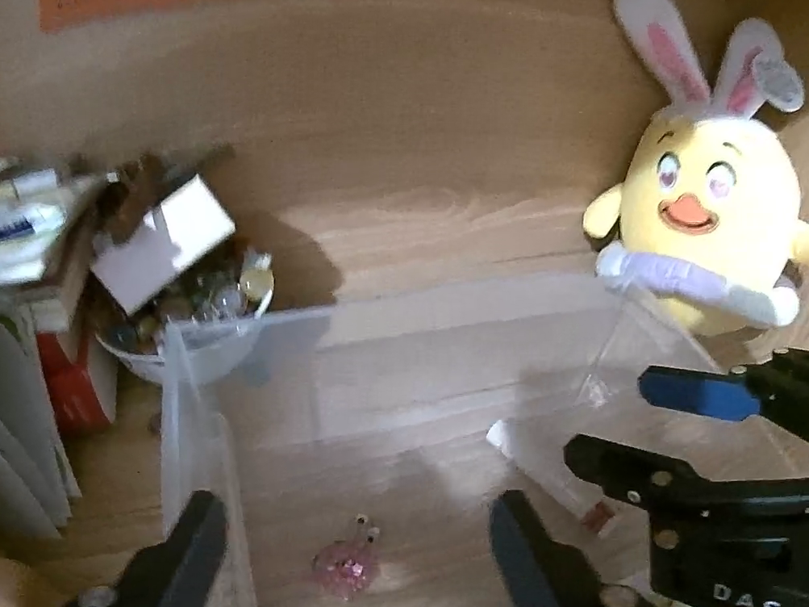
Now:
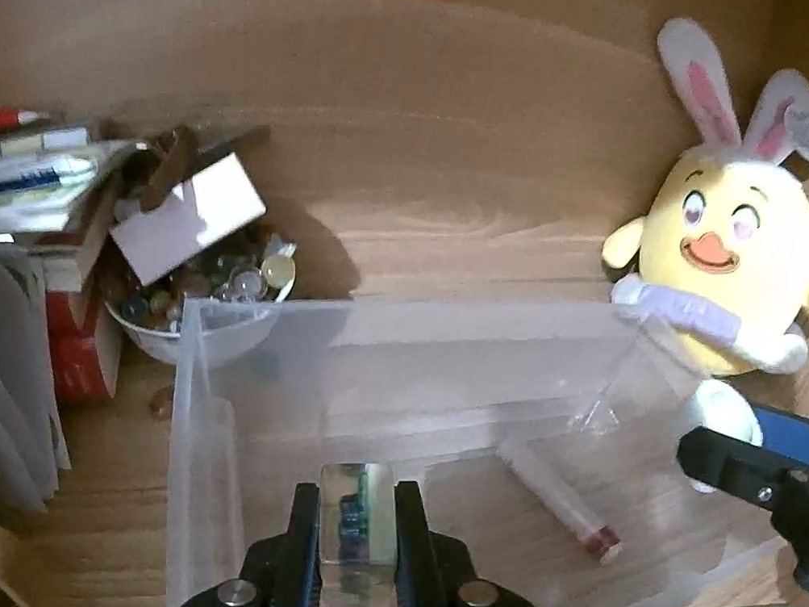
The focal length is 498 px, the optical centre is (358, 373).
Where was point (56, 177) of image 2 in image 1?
[28, 225]
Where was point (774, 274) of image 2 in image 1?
[756, 229]
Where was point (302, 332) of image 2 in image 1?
[287, 339]
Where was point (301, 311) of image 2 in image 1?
[280, 321]
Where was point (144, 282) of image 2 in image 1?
[128, 311]
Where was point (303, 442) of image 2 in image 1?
[299, 446]
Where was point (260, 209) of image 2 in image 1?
[230, 227]
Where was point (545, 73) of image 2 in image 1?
[503, 53]
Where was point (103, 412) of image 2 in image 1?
[106, 437]
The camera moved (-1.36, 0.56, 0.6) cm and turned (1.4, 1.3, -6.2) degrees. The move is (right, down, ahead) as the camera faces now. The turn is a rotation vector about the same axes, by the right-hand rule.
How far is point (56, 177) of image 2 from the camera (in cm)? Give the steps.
In image 1: (28, 225)
Lens distortion: too large to triangulate
Depth ≈ 15.9 cm
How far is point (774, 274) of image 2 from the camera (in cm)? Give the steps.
In image 1: (756, 229)
Lens distortion: too large to triangulate
Depth ≈ 25.2 cm
